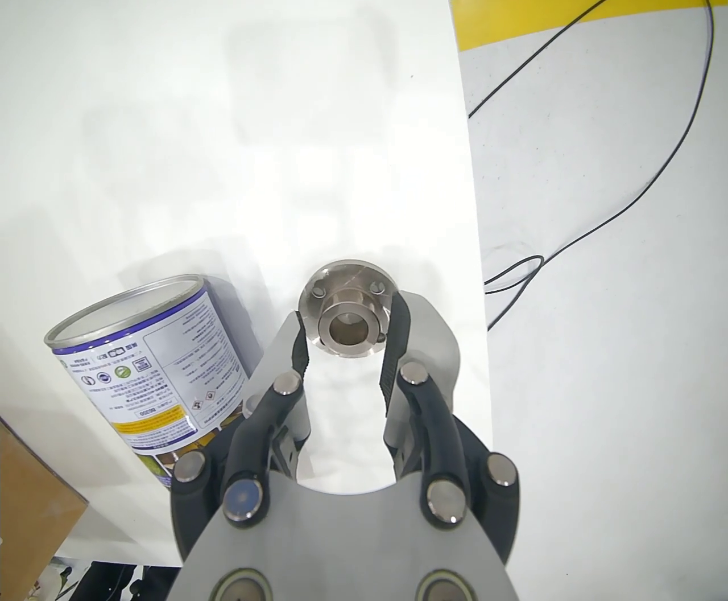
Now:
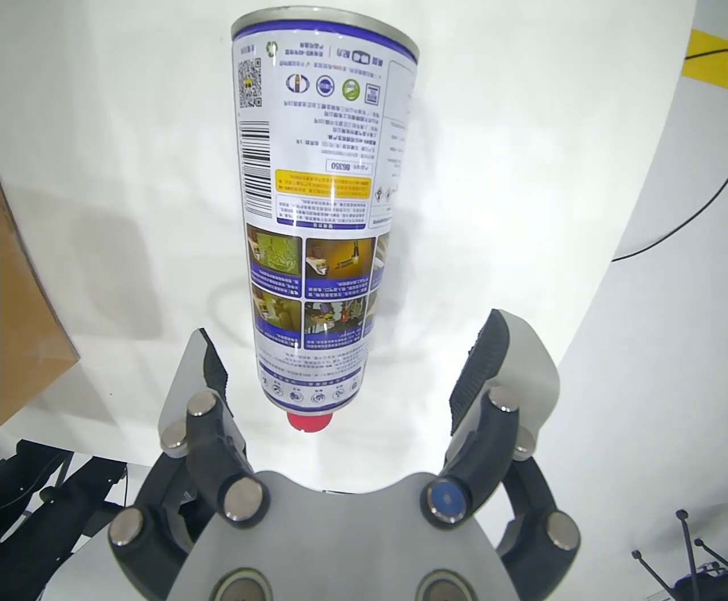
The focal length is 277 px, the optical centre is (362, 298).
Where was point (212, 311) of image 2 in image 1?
hidden
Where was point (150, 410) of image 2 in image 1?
[156, 531]
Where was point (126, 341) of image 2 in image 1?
[112, 488]
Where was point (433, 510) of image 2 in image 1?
on the gripper
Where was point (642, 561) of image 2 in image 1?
out of view
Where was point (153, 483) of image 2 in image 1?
on the gripper
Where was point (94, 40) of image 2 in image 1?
out of view
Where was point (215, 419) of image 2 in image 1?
on the gripper
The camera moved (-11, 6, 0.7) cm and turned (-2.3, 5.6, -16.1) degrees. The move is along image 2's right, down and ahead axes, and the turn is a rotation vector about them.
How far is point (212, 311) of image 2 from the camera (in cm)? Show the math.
In image 1: hidden, so can't triangulate
Depth ≈ 20.1 cm
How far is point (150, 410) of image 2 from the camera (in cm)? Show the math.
In image 1: (156, 531)
Lens distortion: too large to triangulate
Depth ≈ 26.8 cm
